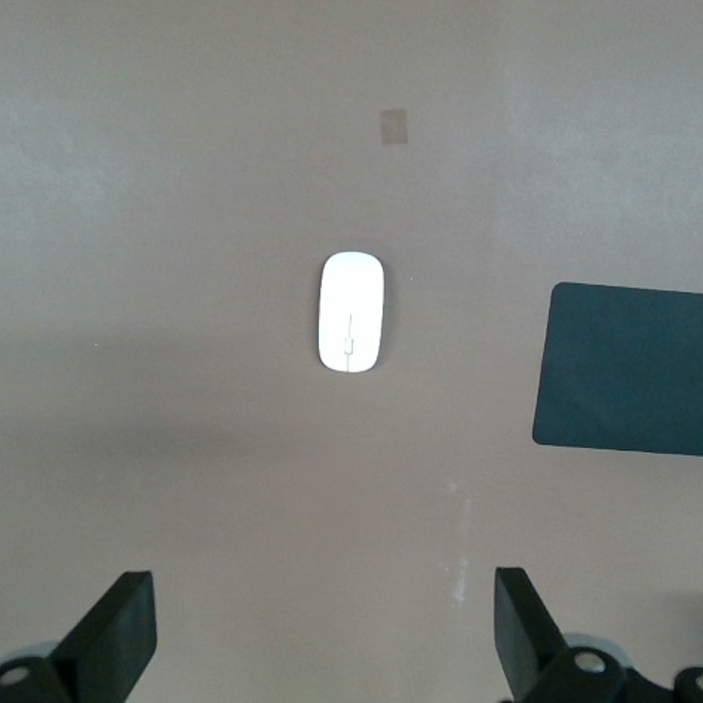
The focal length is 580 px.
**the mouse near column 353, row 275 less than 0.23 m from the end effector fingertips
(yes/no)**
No

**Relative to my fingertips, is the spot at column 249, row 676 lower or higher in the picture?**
Lower

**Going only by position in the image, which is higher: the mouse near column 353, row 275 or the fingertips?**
The mouse near column 353, row 275

